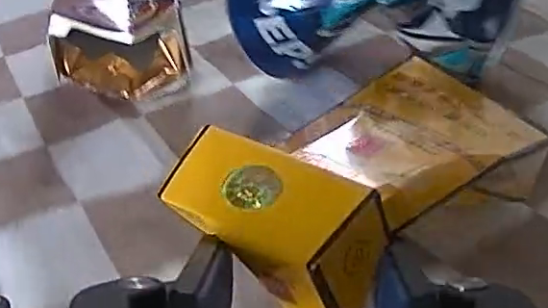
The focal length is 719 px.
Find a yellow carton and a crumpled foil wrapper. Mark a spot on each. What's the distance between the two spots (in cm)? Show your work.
Yellow carton: at (276, 203), depth ≈ 14.0 cm
Crumpled foil wrapper: at (121, 39), depth ≈ 26.2 cm
Offset across the image ≈ 7.5 cm
Depth offset = 26.2 - 14.0 = 12.2 cm
Straight-line distance = √(offset across the image² + depth offset²) = √(7.5² + 12.2²) = 14.3 cm
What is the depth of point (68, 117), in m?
0.257
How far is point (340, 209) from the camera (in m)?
0.135
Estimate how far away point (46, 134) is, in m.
0.246
